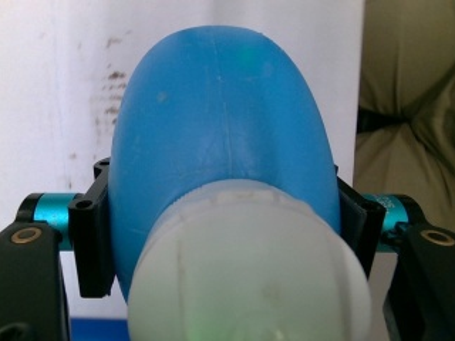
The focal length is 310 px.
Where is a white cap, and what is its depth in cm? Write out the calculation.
Position in the image: (248, 272)
Edges: (140, 260), (357, 260)
Size in pixels = 357 - 140 = 217 px
Physical size ~ 4.1 cm
Distance = focal length * physical size / size in pixels = 310 * 4.1 / 217 = 5.9 cm
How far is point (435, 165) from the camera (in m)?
0.412
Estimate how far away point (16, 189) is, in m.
0.333
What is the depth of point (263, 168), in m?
0.075
